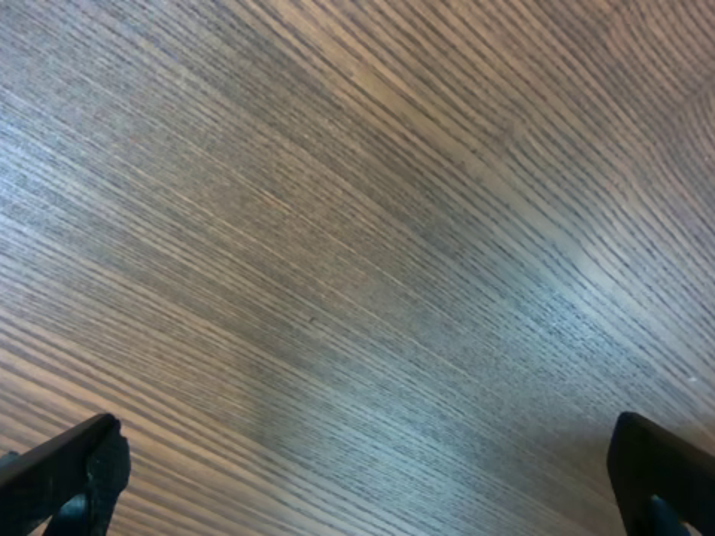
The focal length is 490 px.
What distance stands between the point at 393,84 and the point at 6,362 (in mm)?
157

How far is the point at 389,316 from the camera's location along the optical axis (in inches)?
6.54

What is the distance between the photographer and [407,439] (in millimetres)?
194

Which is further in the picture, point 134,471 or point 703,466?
point 134,471

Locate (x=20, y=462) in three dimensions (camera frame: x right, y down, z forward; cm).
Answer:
(-5.1, 2.9, 7.4)

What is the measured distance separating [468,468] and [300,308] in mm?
106

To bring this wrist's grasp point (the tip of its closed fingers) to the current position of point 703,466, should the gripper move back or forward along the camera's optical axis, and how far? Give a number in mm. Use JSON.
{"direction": "back", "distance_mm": 26}

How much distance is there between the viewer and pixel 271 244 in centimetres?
15.1

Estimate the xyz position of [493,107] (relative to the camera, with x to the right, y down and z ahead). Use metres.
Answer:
(0.039, -0.045, 0.136)

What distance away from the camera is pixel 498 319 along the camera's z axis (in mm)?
170

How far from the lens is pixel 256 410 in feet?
0.597

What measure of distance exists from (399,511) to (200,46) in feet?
0.648

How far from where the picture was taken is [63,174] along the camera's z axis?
0.452ft

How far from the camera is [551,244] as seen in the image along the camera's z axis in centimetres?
15.7

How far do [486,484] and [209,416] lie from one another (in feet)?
0.400

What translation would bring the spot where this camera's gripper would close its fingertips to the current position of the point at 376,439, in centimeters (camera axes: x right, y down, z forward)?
(0.6, 3.5, 9.8)

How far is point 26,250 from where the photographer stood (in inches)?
5.80

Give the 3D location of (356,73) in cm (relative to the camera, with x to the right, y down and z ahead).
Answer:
(0.0, -5.2, 13.0)

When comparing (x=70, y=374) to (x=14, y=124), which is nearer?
(x=14, y=124)

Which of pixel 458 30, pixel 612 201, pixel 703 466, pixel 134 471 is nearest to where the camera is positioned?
pixel 703 466

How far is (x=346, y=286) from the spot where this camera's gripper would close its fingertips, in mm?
71

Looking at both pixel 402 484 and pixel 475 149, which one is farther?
pixel 402 484

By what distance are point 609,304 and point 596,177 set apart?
0.161 ft

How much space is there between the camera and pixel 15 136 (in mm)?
132

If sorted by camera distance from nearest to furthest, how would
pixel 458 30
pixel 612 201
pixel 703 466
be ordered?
pixel 703 466
pixel 458 30
pixel 612 201

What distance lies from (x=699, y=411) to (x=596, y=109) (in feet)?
0.469

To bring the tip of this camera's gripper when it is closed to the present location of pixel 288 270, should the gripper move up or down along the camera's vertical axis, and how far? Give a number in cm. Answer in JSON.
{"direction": "up", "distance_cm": 3.3}
